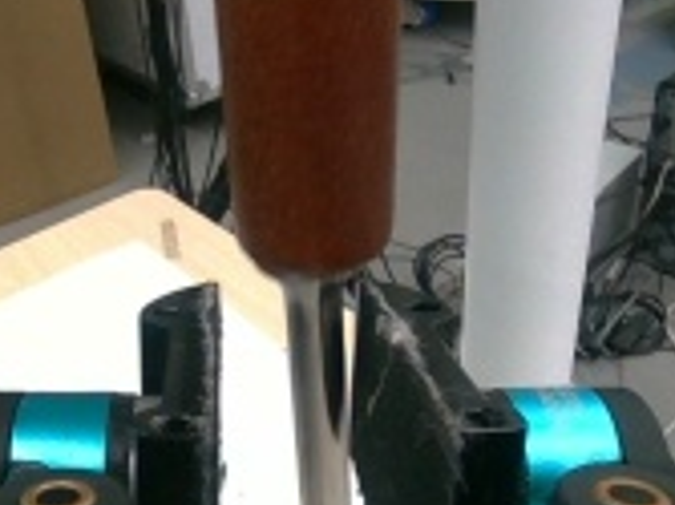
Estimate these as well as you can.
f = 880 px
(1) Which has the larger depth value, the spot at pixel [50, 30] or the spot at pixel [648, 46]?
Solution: spot at pixel [648, 46]
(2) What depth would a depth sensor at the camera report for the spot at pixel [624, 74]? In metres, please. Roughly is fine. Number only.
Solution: 2.5
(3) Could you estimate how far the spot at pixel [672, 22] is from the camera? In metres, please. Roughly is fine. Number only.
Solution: 2.8
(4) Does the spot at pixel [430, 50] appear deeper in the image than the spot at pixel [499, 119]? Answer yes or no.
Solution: Yes.
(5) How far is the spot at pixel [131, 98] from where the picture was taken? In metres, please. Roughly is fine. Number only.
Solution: 2.5
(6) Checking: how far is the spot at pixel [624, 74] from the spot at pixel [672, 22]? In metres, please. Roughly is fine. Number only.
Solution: 0.4
